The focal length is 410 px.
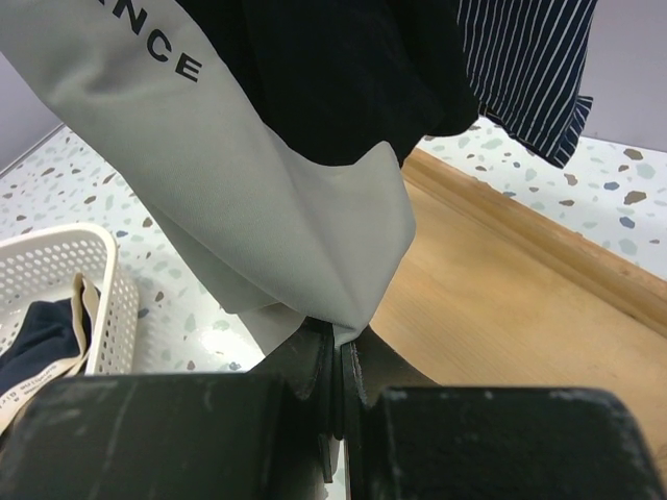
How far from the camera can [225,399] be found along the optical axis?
3.3 centimetres

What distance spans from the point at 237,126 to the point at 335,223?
3.9cm

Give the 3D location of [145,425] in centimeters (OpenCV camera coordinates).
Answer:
(-1.5, 1.3, 3.2)

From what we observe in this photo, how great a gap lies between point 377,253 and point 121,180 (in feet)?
2.025

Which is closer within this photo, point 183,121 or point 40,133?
point 183,121

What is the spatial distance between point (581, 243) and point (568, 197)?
11.3 centimetres

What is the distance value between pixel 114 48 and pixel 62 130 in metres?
0.814

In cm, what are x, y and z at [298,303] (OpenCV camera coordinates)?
(-1.2, 1.3, 11.0)

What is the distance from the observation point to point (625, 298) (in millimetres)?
355

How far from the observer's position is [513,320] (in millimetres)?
381

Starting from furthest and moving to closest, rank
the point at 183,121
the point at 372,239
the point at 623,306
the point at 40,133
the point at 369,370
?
the point at 40,133 > the point at 623,306 > the point at 372,239 > the point at 183,121 > the point at 369,370

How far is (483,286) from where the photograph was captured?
1.333ft

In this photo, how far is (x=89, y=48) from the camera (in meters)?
0.097

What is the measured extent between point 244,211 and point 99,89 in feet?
0.148

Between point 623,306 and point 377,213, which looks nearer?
point 377,213

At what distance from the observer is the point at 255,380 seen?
3.5 cm

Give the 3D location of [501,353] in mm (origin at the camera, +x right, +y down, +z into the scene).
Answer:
(144, 87, 366)

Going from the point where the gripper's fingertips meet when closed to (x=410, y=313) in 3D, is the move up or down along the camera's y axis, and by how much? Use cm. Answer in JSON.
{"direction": "down", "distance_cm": 3.8}

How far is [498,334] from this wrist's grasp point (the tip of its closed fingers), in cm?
27.6

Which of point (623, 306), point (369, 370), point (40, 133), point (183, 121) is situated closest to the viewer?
point (369, 370)

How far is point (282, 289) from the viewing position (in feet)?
0.359

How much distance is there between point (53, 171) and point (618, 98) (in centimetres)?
81.8

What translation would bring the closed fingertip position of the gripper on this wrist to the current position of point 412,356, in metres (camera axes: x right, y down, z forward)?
(0.067, 0.075, 0.231)

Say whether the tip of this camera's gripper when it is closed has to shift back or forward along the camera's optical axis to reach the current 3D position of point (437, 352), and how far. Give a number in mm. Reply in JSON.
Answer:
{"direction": "forward", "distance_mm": 229}

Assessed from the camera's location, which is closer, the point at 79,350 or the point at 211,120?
the point at 211,120

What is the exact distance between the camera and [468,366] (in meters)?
0.366

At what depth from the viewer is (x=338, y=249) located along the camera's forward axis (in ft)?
0.395
